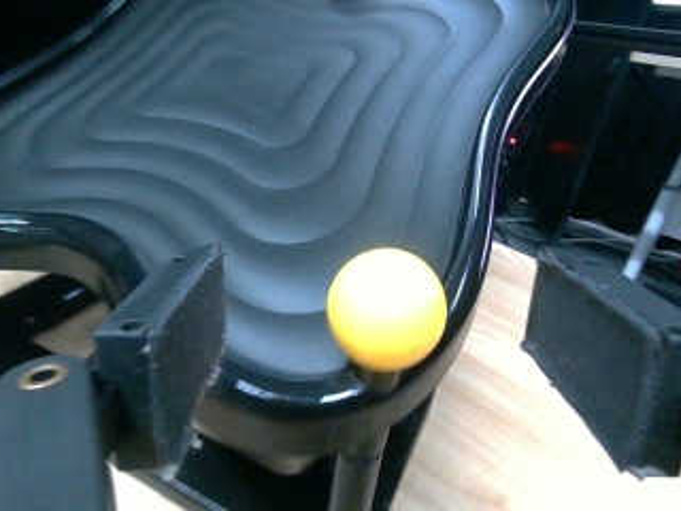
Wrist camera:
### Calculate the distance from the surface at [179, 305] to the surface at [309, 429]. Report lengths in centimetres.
6.2 centimetres

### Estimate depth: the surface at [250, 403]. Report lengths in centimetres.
11.5 centimetres

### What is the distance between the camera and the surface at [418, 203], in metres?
0.176 metres

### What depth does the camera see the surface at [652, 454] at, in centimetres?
6.8 centimetres

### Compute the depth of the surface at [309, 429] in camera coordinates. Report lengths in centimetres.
12.1 centimetres

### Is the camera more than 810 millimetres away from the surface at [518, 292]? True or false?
false

